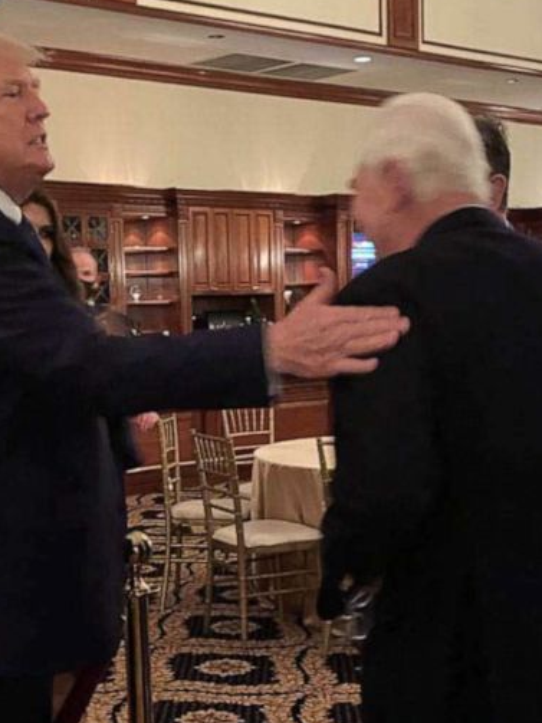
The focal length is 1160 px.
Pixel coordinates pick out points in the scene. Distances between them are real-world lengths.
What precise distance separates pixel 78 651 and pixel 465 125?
2.97ft

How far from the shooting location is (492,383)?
1.39m

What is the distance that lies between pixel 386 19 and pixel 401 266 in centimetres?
744

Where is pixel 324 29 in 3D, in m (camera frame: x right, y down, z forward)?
(0.35, -2.22, 8.16)

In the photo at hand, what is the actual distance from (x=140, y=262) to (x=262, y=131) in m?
2.01

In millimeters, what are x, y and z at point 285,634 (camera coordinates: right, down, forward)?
(66, 1204, 5064)

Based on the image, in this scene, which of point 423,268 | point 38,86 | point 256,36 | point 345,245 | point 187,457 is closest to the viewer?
point 423,268

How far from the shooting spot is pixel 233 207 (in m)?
11.8

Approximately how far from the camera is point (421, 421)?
1363 millimetres

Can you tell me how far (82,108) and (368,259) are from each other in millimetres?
3406

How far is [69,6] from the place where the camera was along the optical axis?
277 inches

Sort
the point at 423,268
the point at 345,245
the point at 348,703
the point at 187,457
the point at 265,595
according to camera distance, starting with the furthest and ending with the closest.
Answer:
the point at 345,245, the point at 187,457, the point at 265,595, the point at 348,703, the point at 423,268

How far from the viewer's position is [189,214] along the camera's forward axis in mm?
11453

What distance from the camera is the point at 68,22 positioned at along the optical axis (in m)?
8.02

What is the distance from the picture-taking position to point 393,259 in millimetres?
1438

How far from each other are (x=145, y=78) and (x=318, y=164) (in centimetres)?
227

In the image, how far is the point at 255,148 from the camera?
40.5ft

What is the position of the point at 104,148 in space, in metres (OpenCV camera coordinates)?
(-1.60, -2.02, 11.29)

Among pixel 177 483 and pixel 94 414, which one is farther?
pixel 177 483

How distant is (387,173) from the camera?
4.95ft

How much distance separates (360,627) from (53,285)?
0.64 meters

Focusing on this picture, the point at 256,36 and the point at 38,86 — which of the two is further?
the point at 256,36

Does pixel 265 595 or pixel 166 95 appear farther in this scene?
pixel 166 95
